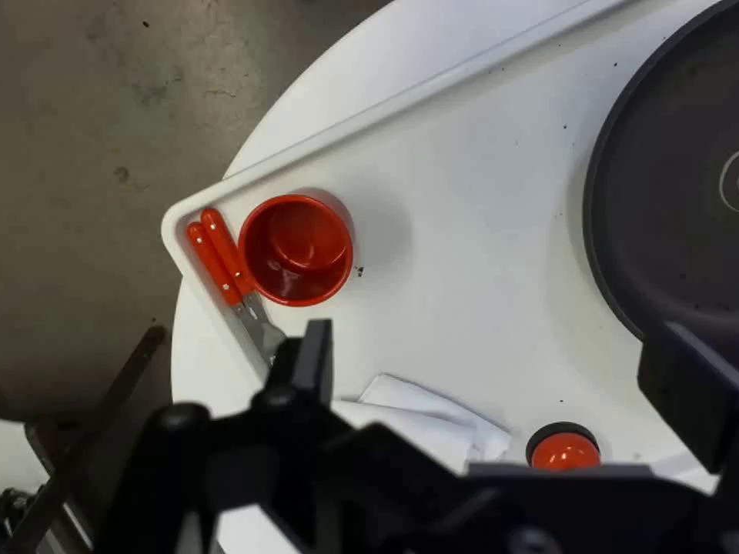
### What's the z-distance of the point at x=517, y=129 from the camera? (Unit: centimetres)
That's 48.0 centimetres.

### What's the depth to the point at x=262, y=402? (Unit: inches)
Maybe 4.4 inches.

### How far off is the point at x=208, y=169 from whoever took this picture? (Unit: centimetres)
123.1 centimetres, roughly.

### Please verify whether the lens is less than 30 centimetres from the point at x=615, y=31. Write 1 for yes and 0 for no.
0

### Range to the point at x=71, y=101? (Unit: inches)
Estimated at 47.2 inches.

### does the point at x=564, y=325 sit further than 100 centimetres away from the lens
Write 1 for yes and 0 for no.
0

